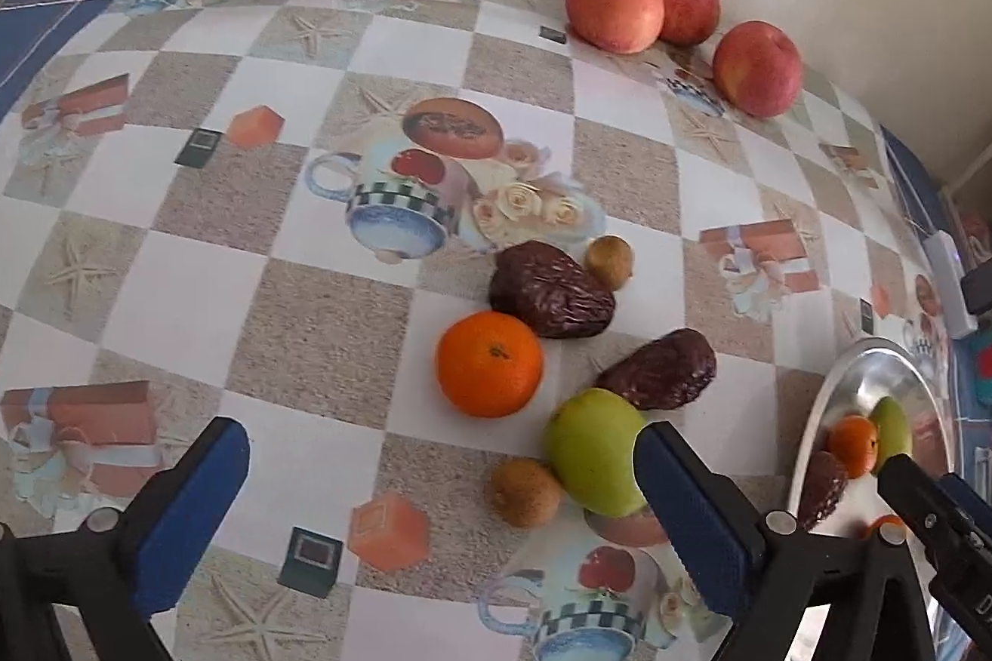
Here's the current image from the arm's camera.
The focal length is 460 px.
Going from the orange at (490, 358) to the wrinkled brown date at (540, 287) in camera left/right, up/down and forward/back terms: 2.1cm to the right, 2.4cm up and 1.6cm forward.
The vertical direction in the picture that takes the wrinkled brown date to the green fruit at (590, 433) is down.
